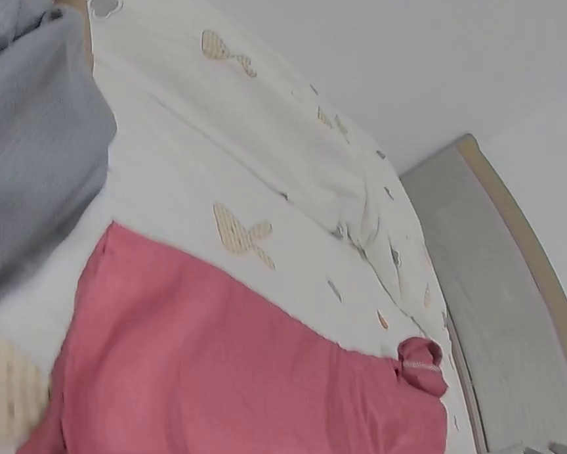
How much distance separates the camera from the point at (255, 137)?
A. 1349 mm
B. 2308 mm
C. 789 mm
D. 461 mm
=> D
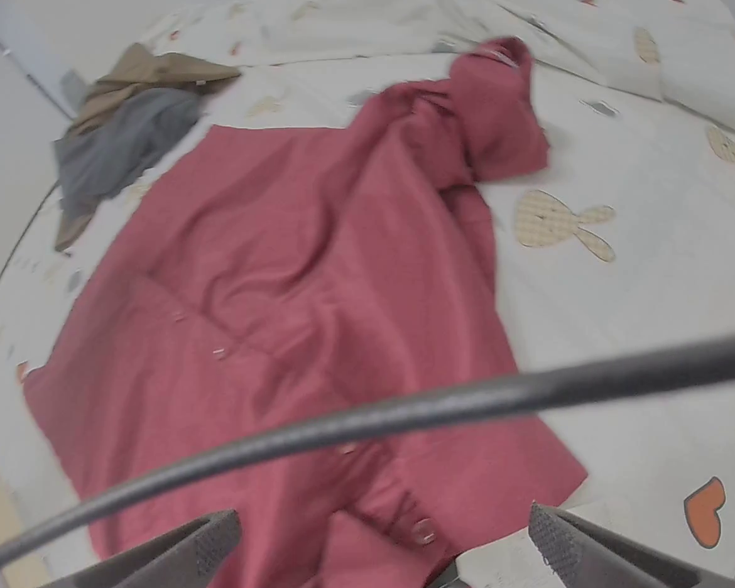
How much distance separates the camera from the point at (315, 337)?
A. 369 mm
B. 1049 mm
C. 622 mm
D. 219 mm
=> D
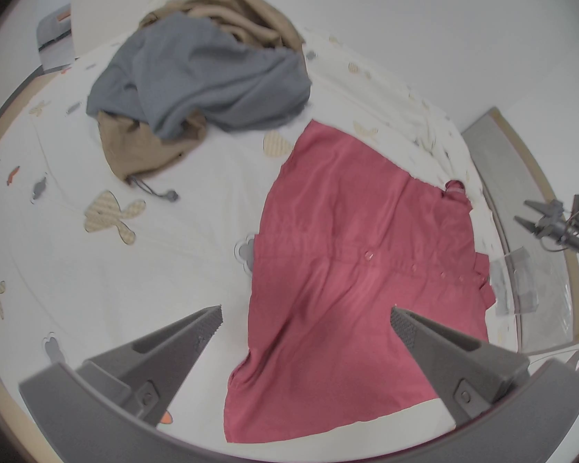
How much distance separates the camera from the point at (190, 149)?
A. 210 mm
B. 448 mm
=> A
